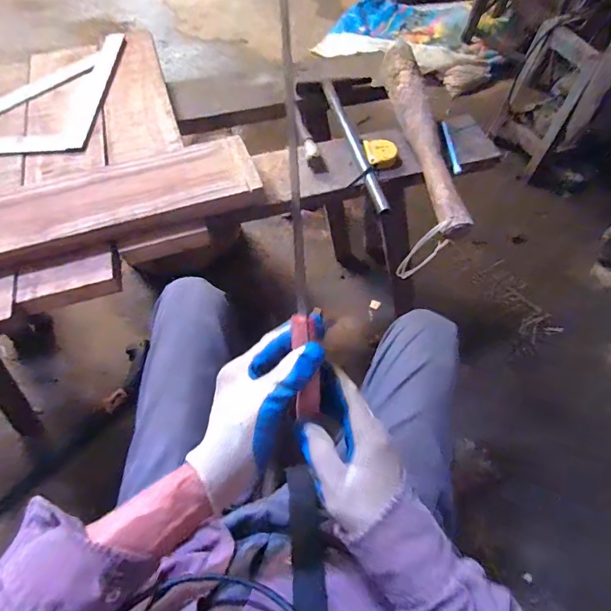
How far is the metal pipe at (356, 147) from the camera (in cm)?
74.3
